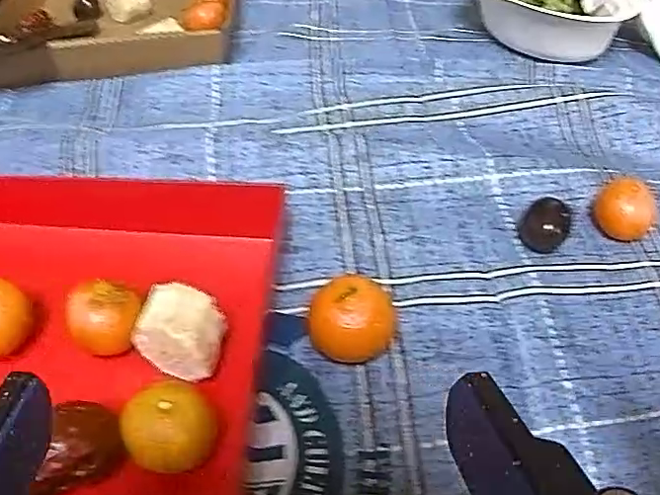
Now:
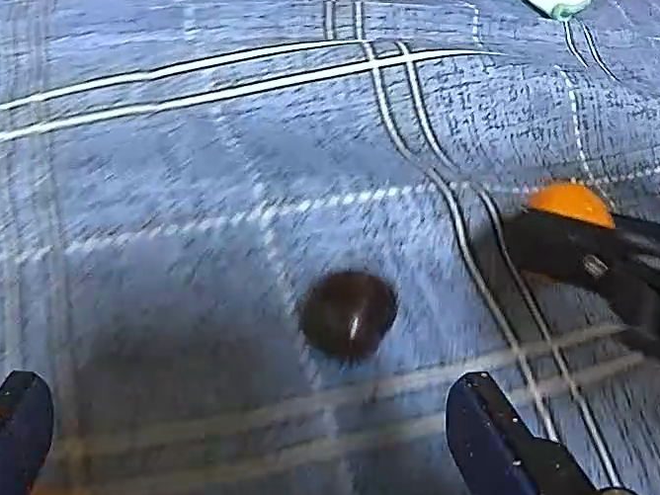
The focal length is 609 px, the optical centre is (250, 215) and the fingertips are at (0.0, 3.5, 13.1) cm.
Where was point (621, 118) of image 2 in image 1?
out of view
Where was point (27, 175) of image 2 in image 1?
[348, 146]
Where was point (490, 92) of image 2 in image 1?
[634, 119]
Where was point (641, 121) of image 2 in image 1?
out of view
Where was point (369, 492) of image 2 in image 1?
[556, 316]
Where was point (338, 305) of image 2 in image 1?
[538, 217]
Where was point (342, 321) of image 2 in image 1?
[541, 226]
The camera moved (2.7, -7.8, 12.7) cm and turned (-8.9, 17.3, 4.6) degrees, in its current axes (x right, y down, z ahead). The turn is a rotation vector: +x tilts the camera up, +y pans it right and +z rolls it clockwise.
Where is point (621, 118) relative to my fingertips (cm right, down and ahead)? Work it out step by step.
In image 1: out of view, so can't triangulate
Estimated depth ≈ 24.2 cm
Right of the camera ≈ 17.2 cm
Down from the camera ≈ -4.5 cm
From the fingertips = (right, down, depth) − fingertips = (17.2, -4.5, 24.2) − (0.0, 3.5, 13.1) = (17.2, -8.0, 11.1) cm
Is that point where the fingertips would close? no
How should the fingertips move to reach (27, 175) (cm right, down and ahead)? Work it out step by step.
In image 1: (348, 146)
Lens distortion: small
Corrected for the turn = (348, 146) rotated by (8.9, -17.3, -4.6) degrees = (153, 47)
Parallax in y = 47 − 175 = -128 px
Pixels from centre = 47 − 215 = -168 px
Depth = (focal length × move down − pixels from centre × move ahead) / parallax = (609 × (-7.8) − (-168) × 12.7) / (-128) = (-4750.2 − (-2133.6)) / (-128) = -2616.6 / (-128) = 20.4 cm
Right of the camera ≈ -7.9 cm
Down from the camera ≈ -1.4 cm
From the fingertips = (right, down, depth) − fingertips = (-7.9, -1.4, 20.4) − (0.0, 3.5, 13.1) = (-7.9, -4.9, 7.3) cm
Is that point where the fingertips would close? no
